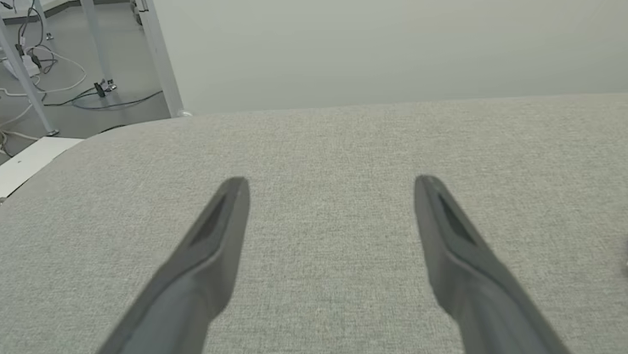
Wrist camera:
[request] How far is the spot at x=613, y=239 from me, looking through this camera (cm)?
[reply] 25.0 cm
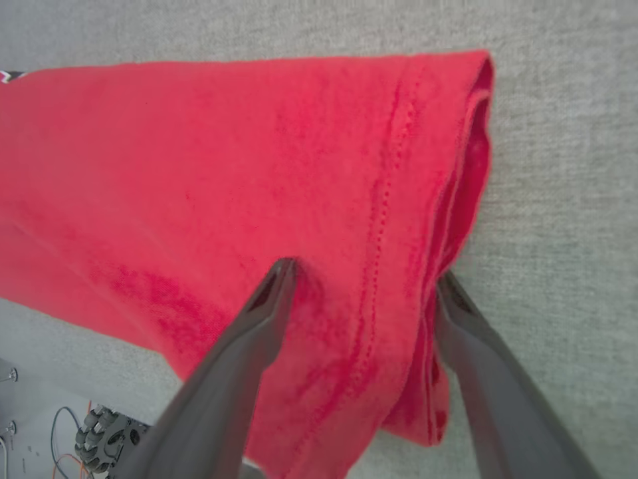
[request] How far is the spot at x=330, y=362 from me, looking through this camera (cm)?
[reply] 11.0 cm
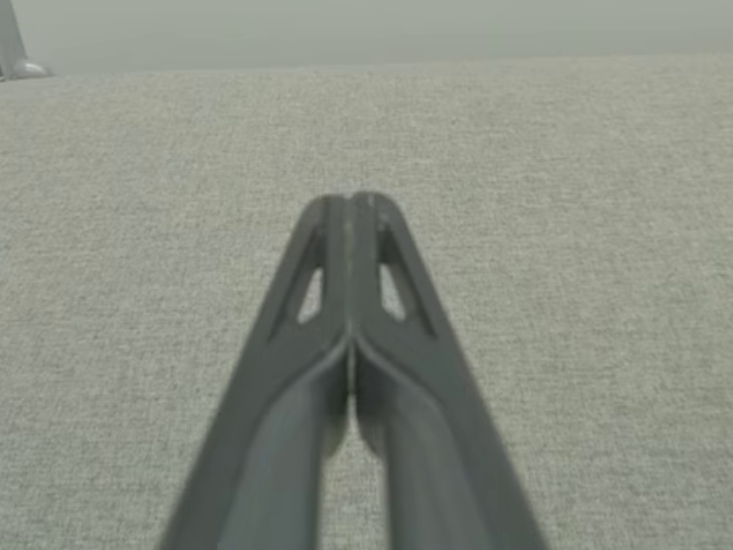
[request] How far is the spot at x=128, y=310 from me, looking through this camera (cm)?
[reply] 30.2 cm
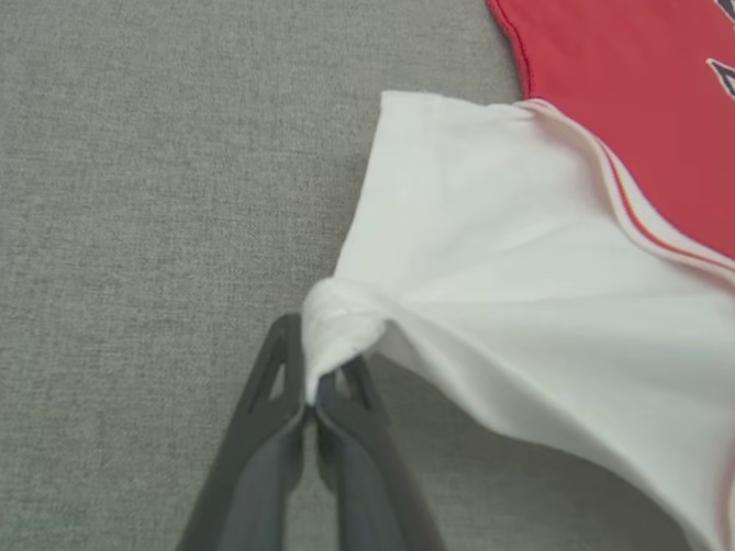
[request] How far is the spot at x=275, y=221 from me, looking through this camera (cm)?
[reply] 16.3 cm
